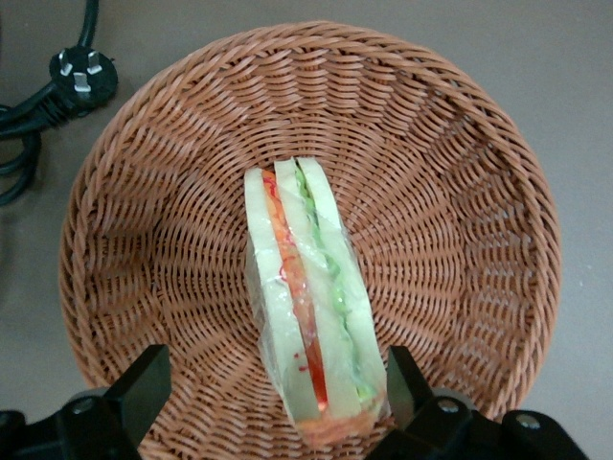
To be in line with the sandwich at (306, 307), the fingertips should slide 1.1 cm to the right.
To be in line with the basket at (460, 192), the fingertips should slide 11.3 cm to the right.
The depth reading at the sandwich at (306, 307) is 17.0 cm.
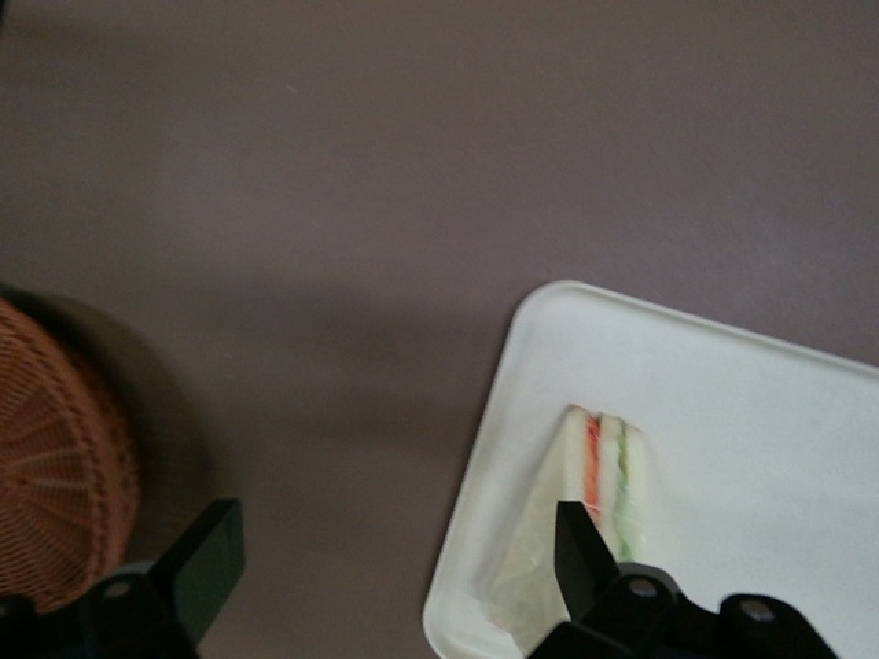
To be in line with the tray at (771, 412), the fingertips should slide 20.9 cm to the right.
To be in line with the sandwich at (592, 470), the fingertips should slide 10.1 cm to the right.
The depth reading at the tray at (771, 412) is 31.7 cm.
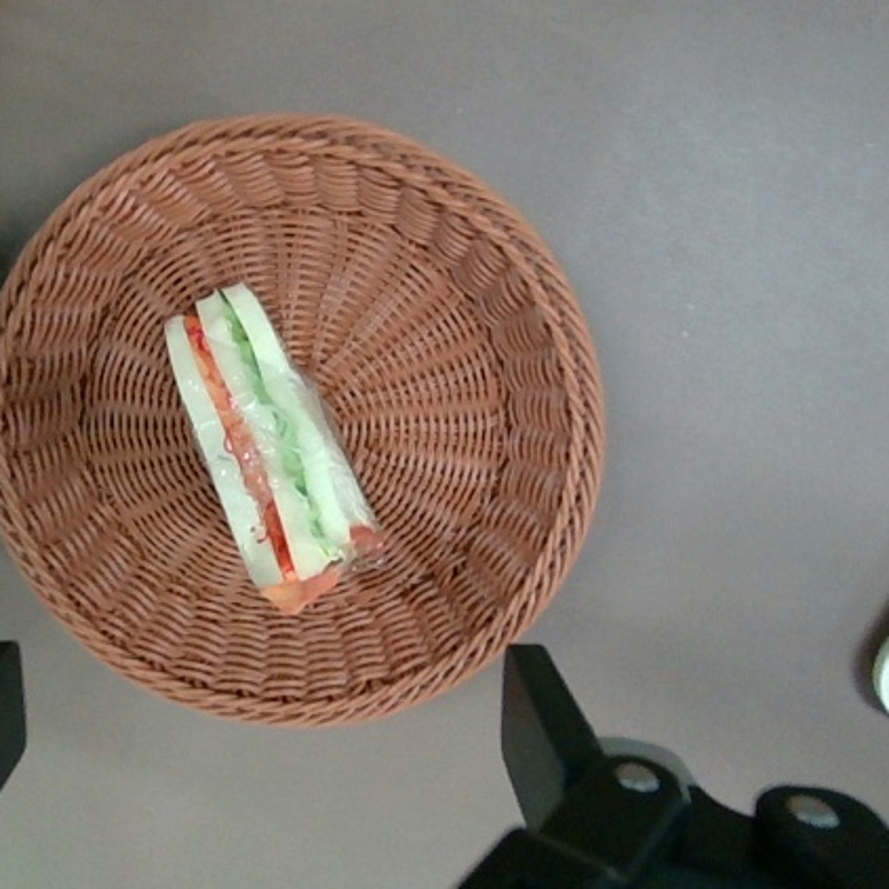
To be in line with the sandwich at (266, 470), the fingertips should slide 1.3 cm to the left.
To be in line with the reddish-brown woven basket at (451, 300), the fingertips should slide 7.3 cm to the right.
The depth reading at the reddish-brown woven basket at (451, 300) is 40.0 cm.
